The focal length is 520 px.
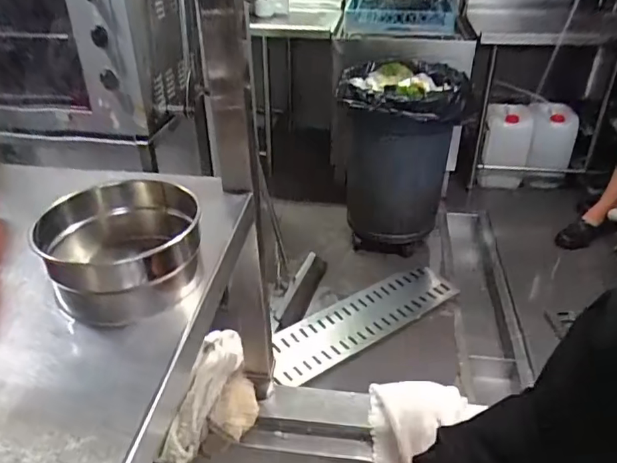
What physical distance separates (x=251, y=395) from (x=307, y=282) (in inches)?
58.95

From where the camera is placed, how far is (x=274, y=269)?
2.294 metres

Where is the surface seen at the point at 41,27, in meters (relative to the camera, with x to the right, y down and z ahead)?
(-0.549, -0.421, 1.069)

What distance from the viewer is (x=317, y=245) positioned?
7.490 ft

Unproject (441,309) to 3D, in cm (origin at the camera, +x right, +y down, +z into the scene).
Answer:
(54.6, 32.0, 212.7)

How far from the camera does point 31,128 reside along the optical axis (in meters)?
1.261

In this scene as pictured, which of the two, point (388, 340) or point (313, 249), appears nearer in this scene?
point (388, 340)

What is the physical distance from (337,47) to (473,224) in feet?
3.635

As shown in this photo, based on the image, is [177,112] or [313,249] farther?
[313,249]

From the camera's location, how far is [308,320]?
1996mm

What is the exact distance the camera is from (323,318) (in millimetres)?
2017

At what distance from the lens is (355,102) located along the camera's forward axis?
6.804 ft

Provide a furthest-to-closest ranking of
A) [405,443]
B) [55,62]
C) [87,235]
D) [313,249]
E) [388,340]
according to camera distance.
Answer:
[313,249] → [388,340] → [55,62] → [405,443] → [87,235]

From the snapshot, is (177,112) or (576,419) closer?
(576,419)

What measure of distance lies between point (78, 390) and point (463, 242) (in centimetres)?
236.4

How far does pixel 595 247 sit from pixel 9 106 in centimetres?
248.1

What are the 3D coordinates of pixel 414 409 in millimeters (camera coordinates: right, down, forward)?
(129, 216, 631)

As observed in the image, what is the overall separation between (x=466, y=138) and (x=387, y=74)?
679mm

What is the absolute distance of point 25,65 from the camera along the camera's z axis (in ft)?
3.795

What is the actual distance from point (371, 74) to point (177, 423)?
1949 mm

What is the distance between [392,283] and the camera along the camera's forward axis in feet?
7.038

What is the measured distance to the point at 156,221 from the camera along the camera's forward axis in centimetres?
41.3

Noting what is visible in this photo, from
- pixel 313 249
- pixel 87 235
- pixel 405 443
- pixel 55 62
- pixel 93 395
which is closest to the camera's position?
pixel 93 395
